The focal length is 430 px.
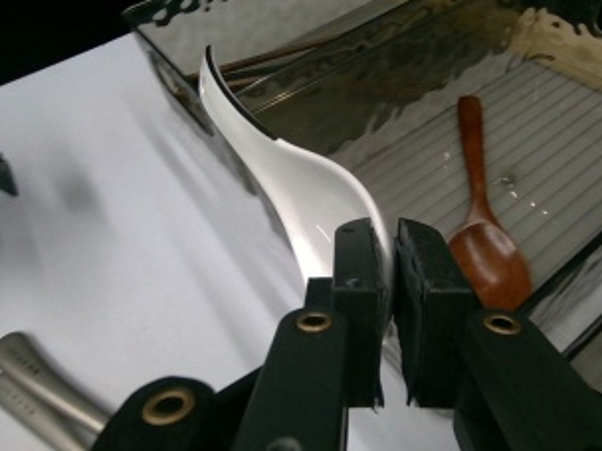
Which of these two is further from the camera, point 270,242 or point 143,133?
point 143,133

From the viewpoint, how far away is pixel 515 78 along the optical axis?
12.01 inches

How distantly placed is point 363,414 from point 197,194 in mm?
179

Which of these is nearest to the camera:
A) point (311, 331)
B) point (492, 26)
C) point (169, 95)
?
point (311, 331)

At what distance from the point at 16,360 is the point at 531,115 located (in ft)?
1.108

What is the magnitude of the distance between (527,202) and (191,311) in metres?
0.197

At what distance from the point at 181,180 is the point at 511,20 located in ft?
0.831

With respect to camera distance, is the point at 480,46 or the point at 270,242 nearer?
the point at 270,242

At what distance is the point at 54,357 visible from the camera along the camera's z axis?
0.789 feet

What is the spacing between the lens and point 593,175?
0.236 meters

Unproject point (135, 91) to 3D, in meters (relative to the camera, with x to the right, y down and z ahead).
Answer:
(-0.147, -0.120, 0.397)

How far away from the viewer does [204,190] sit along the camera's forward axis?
29.8 centimetres

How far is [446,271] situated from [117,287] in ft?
0.746

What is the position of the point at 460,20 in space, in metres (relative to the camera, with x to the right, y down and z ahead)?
(0.098, -0.126, 0.254)

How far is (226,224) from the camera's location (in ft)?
0.898

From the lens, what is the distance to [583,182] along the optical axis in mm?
234

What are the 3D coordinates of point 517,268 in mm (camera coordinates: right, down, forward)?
(104, 20, 197)

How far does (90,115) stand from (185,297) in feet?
0.744

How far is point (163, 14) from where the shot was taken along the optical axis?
0.327 metres

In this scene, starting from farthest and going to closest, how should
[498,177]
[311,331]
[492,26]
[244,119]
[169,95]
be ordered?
[169,95] > [492,26] > [498,177] > [244,119] > [311,331]

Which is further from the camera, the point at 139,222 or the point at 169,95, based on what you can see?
the point at 169,95

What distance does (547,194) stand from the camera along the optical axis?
23.4cm

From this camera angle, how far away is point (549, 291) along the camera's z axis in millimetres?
124
